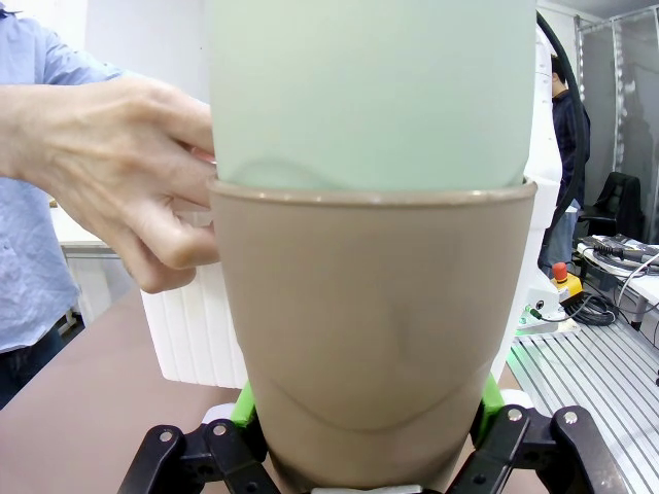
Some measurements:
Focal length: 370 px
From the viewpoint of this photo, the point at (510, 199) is 0.062 meters away.
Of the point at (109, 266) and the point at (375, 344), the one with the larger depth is the point at (109, 266).
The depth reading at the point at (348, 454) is 0.082 meters.
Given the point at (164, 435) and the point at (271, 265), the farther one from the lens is the point at (164, 435).
